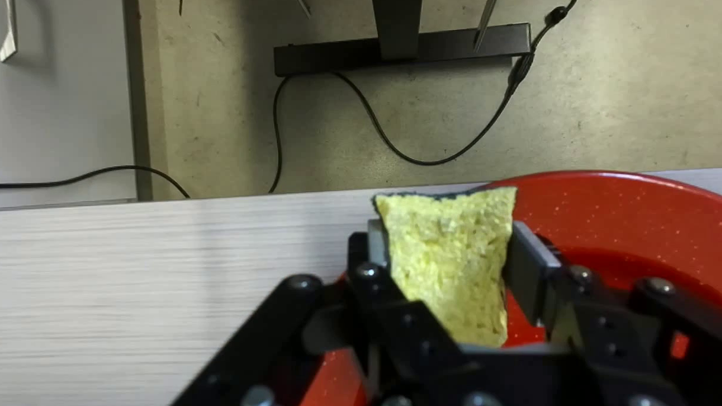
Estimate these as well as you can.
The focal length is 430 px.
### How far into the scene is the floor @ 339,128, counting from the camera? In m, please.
1.120

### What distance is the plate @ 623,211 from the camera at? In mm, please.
168

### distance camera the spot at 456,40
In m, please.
1.001

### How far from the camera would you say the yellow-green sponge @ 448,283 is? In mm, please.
153

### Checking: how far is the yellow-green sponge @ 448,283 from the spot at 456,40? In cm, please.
95.8

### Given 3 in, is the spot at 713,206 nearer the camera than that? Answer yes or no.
no

